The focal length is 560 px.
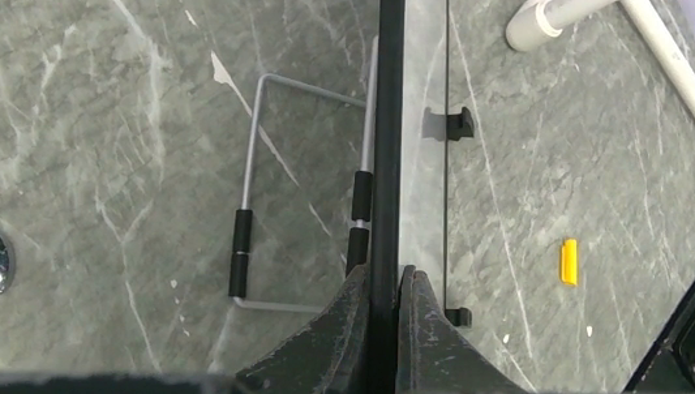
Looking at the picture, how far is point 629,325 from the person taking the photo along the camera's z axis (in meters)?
0.526

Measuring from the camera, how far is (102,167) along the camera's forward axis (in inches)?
13.10

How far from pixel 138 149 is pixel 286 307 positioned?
0.129m

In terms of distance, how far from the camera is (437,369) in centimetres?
8.1

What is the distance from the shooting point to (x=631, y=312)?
53.3 centimetres

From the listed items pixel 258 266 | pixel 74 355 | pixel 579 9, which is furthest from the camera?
pixel 579 9

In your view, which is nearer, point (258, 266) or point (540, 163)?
point (258, 266)

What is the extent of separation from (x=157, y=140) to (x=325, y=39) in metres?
0.143

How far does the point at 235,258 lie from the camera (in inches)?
13.95

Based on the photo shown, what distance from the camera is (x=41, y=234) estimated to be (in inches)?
12.31

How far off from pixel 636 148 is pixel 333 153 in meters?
0.373

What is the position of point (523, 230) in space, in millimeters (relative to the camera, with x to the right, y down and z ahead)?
(155, 29, 480)

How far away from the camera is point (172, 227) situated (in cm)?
34.5

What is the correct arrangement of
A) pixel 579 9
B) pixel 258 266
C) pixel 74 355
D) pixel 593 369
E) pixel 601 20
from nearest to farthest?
pixel 74 355 < pixel 258 266 < pixel 579 9 < pixel 593 369 < pixel 601 20

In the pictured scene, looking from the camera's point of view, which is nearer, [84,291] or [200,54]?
[84,291]

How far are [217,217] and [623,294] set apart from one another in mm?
405

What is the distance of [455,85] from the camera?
471mm

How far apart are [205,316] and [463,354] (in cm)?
27.8

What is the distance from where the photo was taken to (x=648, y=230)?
56.9cm

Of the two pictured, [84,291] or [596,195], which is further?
[596,195]

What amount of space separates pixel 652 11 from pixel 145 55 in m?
0.542

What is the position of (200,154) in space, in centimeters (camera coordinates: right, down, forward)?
(-8.9, -2.6, 36.0)

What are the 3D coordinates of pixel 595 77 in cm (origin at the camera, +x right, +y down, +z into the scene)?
(26.1, -12.6, 56.9)
